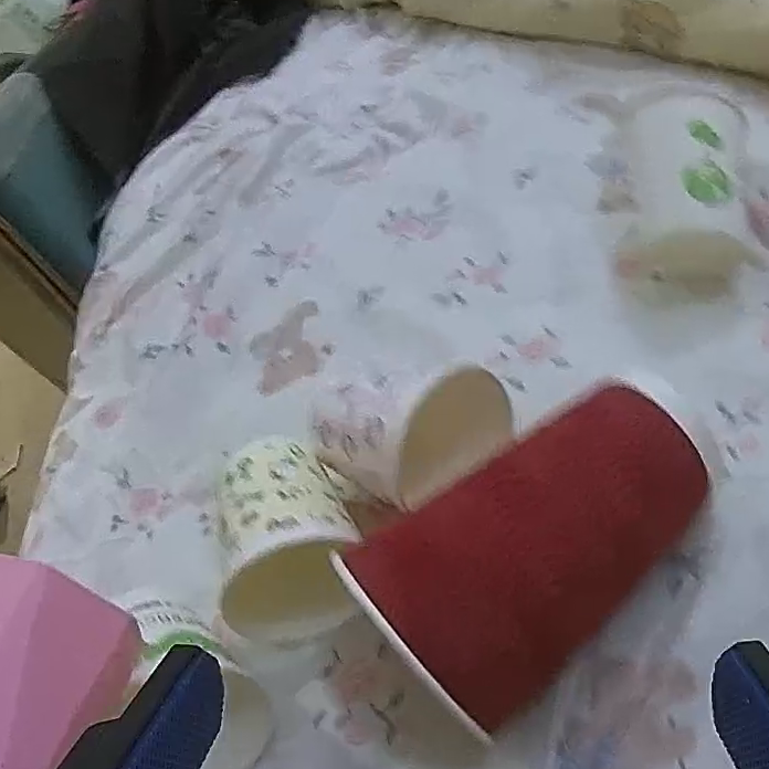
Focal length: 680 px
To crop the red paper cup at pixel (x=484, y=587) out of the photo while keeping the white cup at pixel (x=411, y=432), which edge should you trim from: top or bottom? bottom
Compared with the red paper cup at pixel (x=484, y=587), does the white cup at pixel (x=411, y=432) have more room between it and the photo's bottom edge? yes
